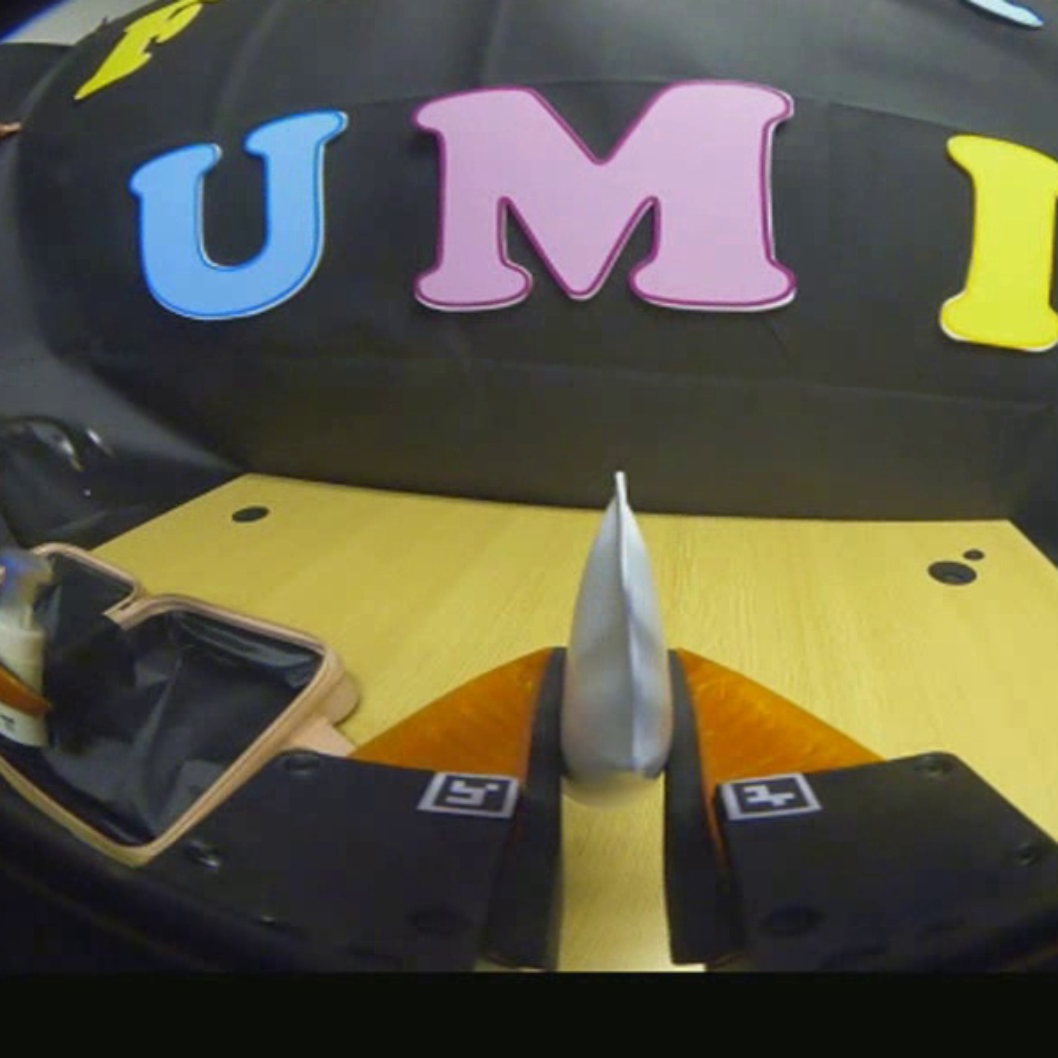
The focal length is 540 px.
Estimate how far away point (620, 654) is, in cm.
10.5
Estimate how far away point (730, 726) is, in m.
0.099
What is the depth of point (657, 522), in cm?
62.1
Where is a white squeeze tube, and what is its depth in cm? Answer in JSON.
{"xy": [613, 671], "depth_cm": 10.2}
